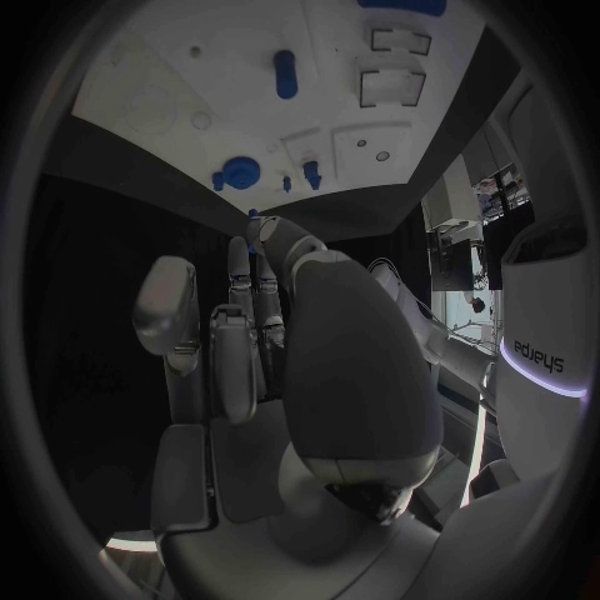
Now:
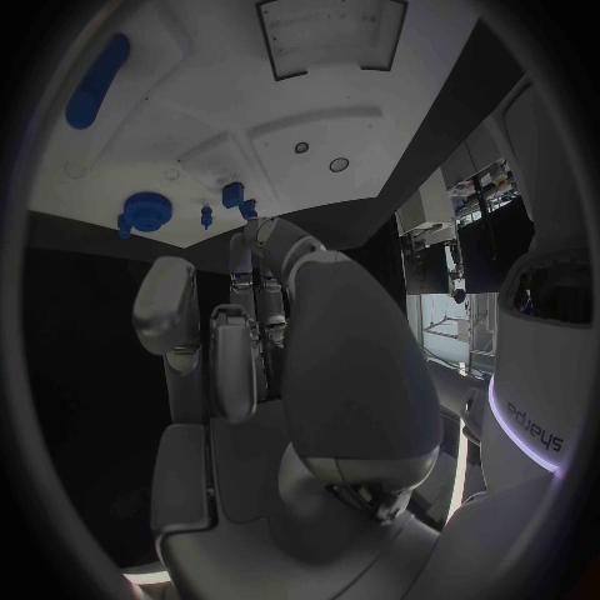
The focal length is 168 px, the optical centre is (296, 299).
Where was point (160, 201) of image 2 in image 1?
[254, 166]
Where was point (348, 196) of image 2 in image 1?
[386, 182]
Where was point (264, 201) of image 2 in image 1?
[327, 179]
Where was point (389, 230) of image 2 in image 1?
[416, 221]
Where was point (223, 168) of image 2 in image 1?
[309, 149]
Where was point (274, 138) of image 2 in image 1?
[346, 135]
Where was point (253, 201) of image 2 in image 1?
[320, 178]
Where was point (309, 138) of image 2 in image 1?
[367, 138]
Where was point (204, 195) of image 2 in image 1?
[286, 168]
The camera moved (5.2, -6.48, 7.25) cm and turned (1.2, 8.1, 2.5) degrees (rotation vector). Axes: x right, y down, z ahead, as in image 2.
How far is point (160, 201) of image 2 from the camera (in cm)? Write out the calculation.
Same point in image 1: (254, 166)
Lens distortion: too large to triangulate
Estimated depth ≈ 13.6 cm
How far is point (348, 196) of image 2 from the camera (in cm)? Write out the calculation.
Same point in image 1: (386, 182)
Lens distortion: too large to triangulate
Estimated depth ≈ 24.1 cm
